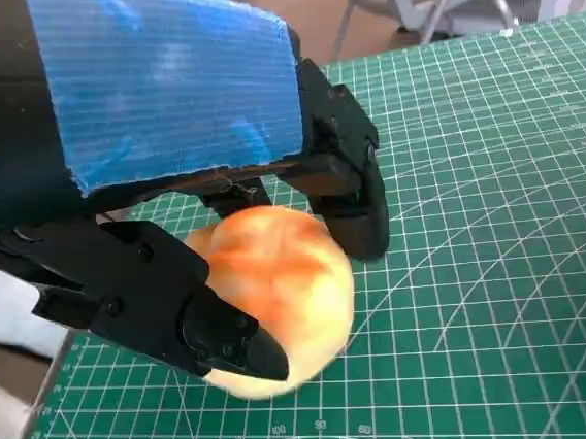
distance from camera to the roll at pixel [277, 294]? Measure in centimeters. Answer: Roughly 13.9 cm.
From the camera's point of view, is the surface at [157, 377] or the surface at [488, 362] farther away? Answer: Looks like the surface at [157, 377].
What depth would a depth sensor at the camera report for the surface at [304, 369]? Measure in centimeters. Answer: Its depth is about 14.0 cm.
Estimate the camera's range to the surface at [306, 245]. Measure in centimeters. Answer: 14.8 cm, roughly.
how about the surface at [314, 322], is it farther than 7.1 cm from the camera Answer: Yes
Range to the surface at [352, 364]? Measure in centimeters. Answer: Maybe 15.6 cm.
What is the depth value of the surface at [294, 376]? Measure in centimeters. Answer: Close to 13.9 cm.
